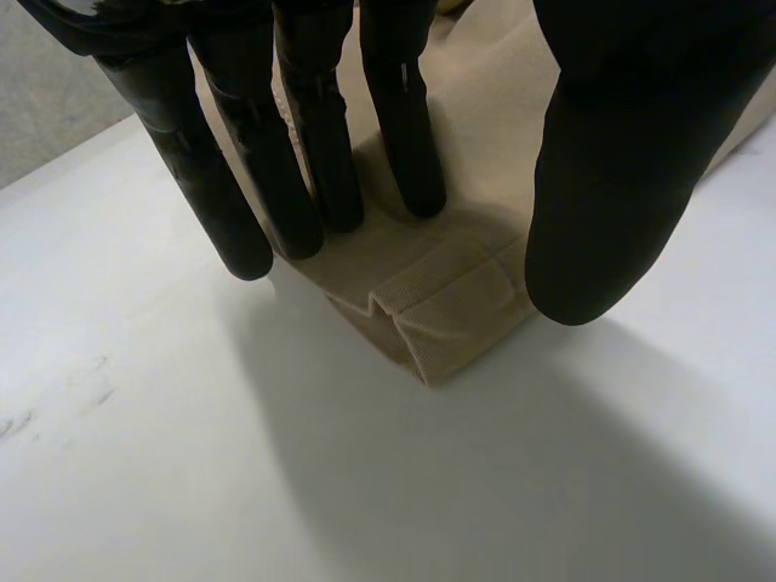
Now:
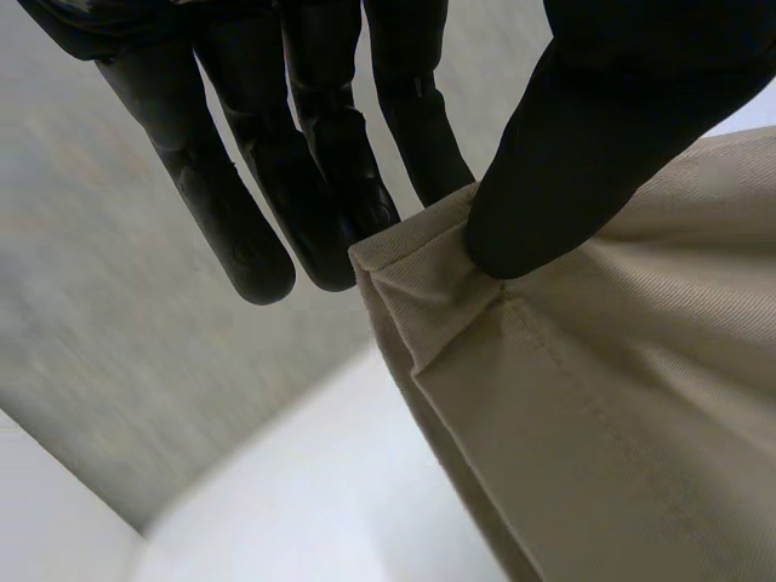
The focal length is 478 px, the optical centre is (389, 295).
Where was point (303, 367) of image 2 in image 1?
[87, 100]
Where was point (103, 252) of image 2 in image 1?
out of view
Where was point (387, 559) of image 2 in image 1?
[96, 228]
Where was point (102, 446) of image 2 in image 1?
out of view
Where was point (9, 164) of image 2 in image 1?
out of view
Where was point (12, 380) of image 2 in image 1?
out of view
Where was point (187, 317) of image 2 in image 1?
out of view
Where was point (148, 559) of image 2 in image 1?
out of view
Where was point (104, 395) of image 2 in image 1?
out of view
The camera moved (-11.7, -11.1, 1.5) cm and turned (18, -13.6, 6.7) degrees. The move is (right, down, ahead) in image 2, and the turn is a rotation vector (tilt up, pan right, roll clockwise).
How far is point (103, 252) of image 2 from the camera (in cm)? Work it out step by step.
Same point in image 1: out of view, so can't triangulate
Depth ≈ 61.5 cm
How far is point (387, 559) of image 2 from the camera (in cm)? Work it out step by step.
Same point in image 1: (96, 228)
Lens distortion: small
Without the rotation = (96, 228) rotated by (-18, 13.6, -6.7) degrees = (235, 404)
Disparity in y = 404 - 559 = -155 px
Pixels from centre = 404 - 295 = 109 px
Depth = (focal length × move down - pixels from centre × move ahead) / disparity = (478 × (-11.1) - 109 × 1.5) / (-155) = (-5305.8 - 163.5) / (-155) = -5469.3 / (-155) = 35.3 cm
